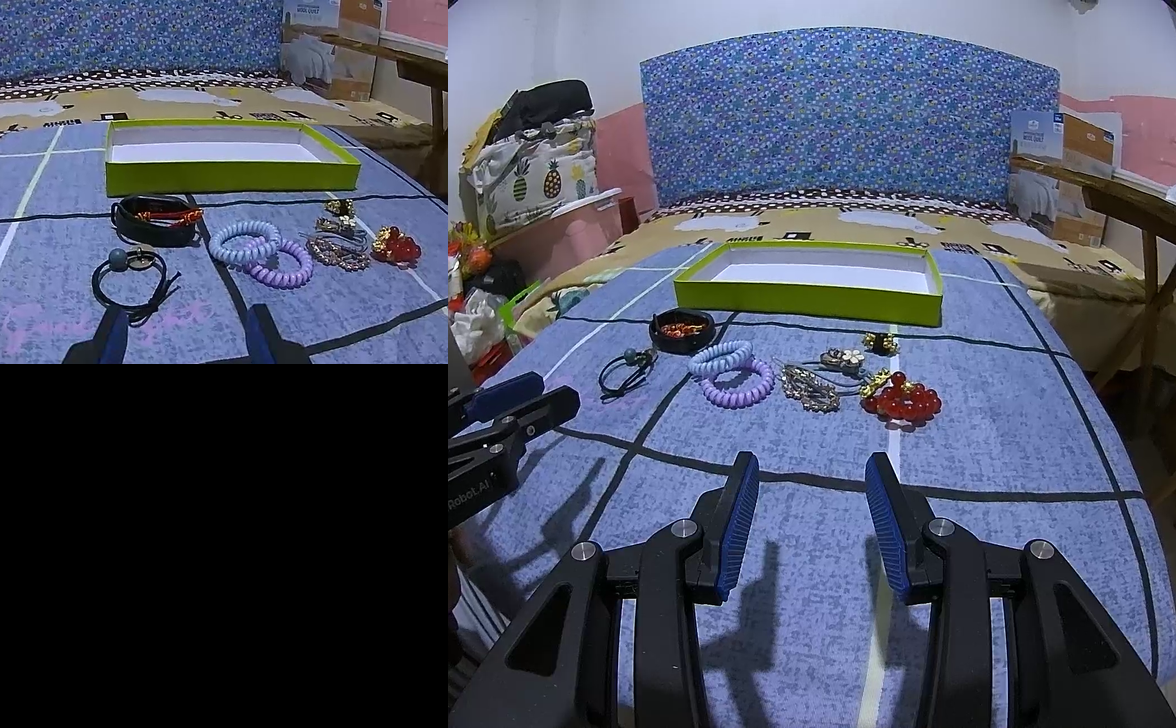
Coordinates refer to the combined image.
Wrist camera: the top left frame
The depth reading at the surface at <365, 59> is 1.42 m.
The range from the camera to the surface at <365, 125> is 1.04 m.
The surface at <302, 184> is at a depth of 0.35 m.
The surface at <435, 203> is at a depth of 0.38 m.
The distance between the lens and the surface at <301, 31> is 1.47 m.
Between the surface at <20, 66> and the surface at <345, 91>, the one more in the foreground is the surface at <20, 66>.
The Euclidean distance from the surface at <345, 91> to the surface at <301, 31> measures 0.35 m.
